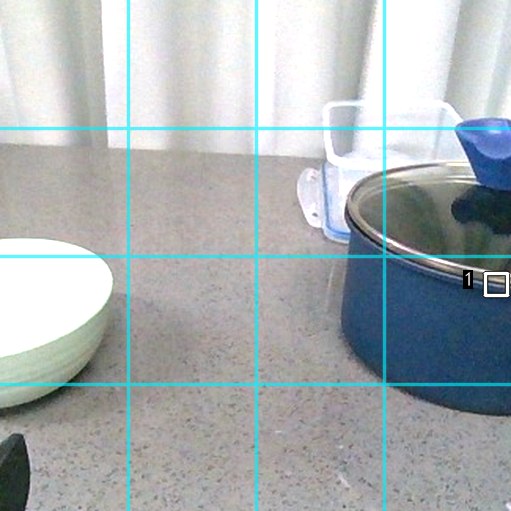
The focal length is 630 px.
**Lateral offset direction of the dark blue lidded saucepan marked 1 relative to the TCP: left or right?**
right

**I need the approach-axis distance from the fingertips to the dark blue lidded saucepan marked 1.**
193 millimeters

